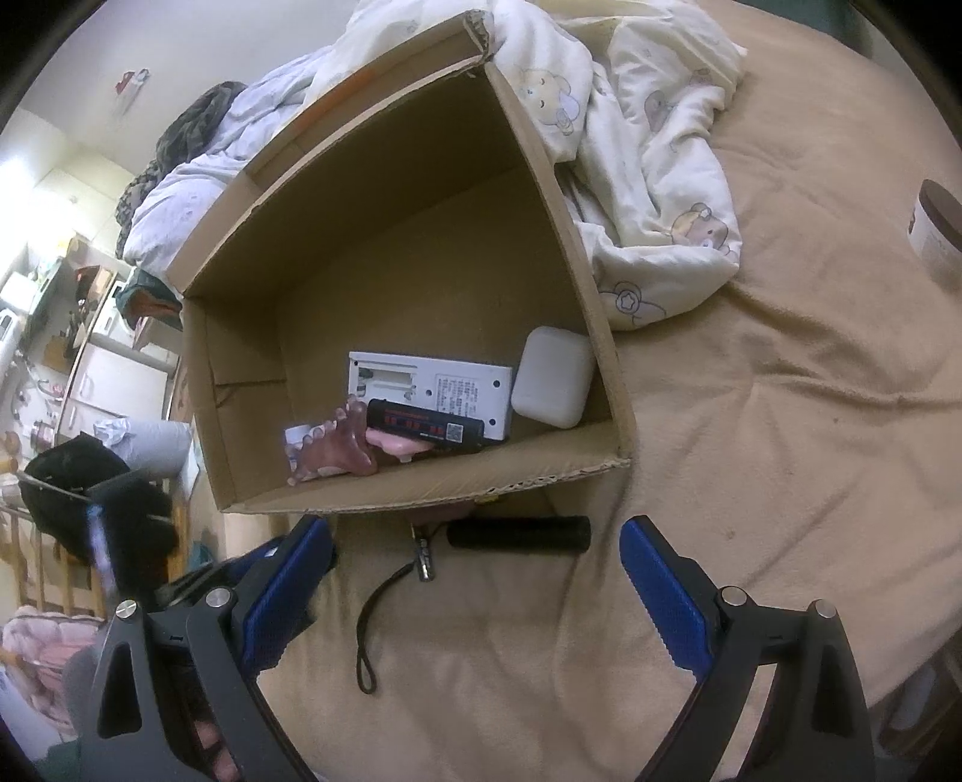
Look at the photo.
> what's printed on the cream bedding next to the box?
It has cartoon animal drawings that look like little bears.
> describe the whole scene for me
An open cardboard box sits on a tan blanket with a white rounded case, a white device, a black cylinder and some pinkish items inside. Another black cylinder and a dark cord lie just outside it, near the gripper's two blue-padded fingers. Rumpled bedding is behind the box, and a cluttered room shows on the left.
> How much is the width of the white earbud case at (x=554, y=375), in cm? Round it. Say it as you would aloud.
Four centimetres.
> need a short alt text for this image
A gripper with blue pads in front of an open cardboard box holding a few small items on a tan blanket.
